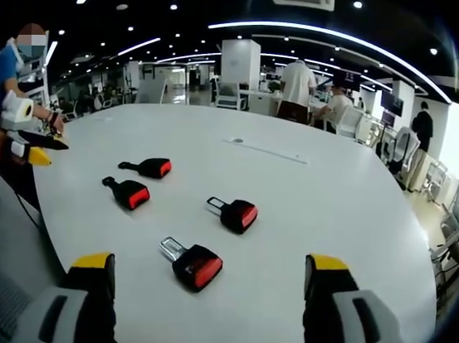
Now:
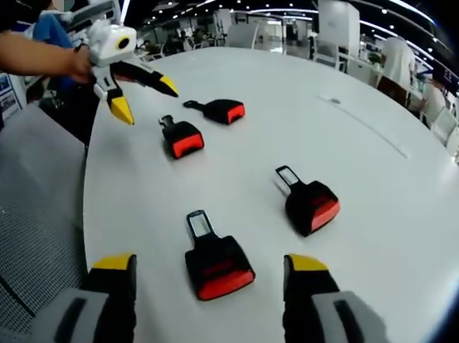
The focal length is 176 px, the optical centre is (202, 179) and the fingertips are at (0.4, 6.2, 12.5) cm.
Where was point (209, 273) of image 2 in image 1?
[192, 269]
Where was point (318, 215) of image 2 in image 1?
[244, 217]
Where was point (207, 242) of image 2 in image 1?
[183, 253]
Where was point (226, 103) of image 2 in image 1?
[156, 161]
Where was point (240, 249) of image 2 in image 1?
[206, 249]
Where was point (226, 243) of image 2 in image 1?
[195, 249]
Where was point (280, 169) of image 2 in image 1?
[209, 200]
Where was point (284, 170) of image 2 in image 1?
[212, 200]
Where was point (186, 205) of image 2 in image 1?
[153, 238]
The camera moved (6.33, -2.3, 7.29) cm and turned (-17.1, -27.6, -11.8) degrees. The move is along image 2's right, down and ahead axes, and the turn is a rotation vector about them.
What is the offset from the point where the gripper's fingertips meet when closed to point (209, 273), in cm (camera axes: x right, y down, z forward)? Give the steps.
In image 1: (192, 269)
Lens distortion: too large to triangulate
Depth ≈ 12.0 cm
Right of the camera ≈ 0.5 cm
Down from the camera ≈ 7.1 cm
Offset = (right, down, depth) - fingertips = (0.5, 7.1, 12.0) - (0.4, 6.2, 12.5) = (0.1, 0.9, -0.5) cm
If I closed now, would that point be between the fingertips? yes
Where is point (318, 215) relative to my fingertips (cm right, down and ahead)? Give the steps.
In image 1: (244, 217)
Lens distortion: too large to triangulate
Depth ≈ 13.5 cm
Right of the camera ≈ 10.7 cm
Down from the camera ≈ 3.4 cm
Offset = (right, down, depth) - fingertips = (10.7, 3.4, 13.5) - (0.4, 6.2, 12.5) = (10.3, -2.8, 1.0) cm
If I closed now, would that point be between the fingertips? no
